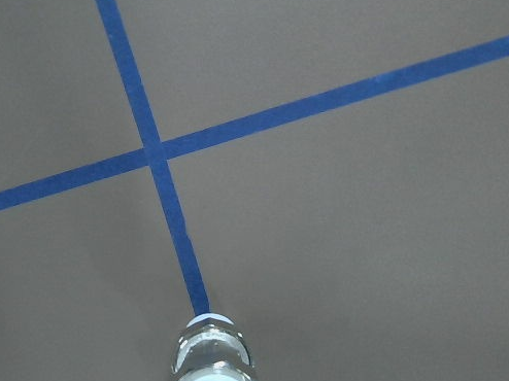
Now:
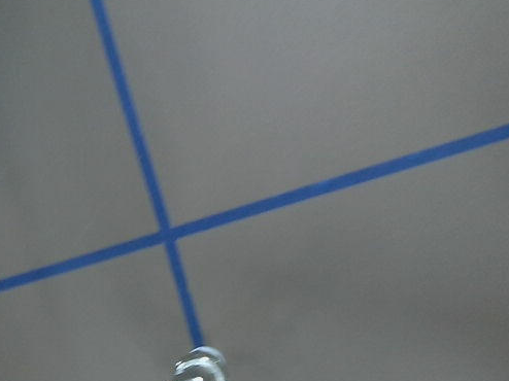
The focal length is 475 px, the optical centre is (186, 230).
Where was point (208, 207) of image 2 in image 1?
[217, 110]
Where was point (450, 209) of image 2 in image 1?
out of view
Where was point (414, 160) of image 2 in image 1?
out of view
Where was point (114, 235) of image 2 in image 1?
[75, 153]
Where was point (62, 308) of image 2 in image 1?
out of view
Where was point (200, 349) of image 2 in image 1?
[208, 317]
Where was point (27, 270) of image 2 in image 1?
out of view
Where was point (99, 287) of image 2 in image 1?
[52, 233]
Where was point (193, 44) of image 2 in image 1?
out of view
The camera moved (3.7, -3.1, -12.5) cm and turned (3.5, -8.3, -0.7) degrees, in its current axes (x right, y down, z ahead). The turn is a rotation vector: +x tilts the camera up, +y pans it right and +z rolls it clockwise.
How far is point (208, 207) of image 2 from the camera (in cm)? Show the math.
Match in image 1: (217, 110)
Lens distortion: small
Corrected for the turn = (217, 110) rotated by (-3.5, 8.3, 0.7) degrees = (288, 139)
Parallax in x = 288 - 208 = 80 px
Pixels from centre = 288 - 186 = 102 px
Depth = (focal length · move right - pixels from centre · move ahead) / parallax = (475 · 3.7 - 102 · (-12.5)) / 80 = (1757.5 - (-1275)) / 80 = 3032.5 / 80 = 37.9 cm
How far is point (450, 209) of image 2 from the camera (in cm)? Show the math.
Match in image 1: out of view, so can't triangulate
Depth ≈ 35.0 cm
